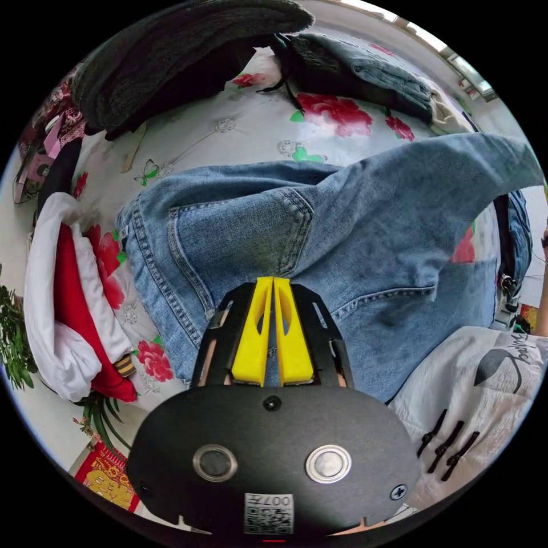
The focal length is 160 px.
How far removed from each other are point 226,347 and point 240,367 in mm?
12

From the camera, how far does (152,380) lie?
0.196m

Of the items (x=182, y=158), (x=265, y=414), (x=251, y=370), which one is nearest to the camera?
(x=265, y=414)

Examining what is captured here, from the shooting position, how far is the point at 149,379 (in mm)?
195

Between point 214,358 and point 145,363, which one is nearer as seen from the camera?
point 214,358

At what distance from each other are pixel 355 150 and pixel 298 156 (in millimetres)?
97

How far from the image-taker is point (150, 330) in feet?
0.628

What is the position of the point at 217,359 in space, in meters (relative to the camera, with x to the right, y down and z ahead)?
(-0.027, 0.037, 0.065)

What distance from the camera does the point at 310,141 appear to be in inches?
6.94

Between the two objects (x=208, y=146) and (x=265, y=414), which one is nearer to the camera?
(x=265, y=414)

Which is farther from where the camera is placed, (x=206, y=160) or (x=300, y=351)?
(x=206, y=160)

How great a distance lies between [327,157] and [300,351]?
23.6 cm

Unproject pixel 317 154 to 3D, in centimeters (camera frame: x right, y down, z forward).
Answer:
(5.7, -17.0, 17.7)

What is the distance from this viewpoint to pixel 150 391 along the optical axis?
19.6cm

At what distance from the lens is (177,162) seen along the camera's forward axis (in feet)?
0.559

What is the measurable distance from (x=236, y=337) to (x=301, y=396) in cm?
4.2

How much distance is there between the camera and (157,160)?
0.167m

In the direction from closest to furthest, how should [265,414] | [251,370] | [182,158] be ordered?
1. [265,414]
2. [251,370]
3. [182,158]

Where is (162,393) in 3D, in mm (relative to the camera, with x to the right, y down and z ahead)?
(-199, 202, 197)

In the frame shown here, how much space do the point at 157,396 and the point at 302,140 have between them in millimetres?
483

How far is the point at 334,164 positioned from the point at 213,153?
0.167 metres

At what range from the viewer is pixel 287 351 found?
0.071 meters

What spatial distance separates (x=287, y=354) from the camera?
0.070m
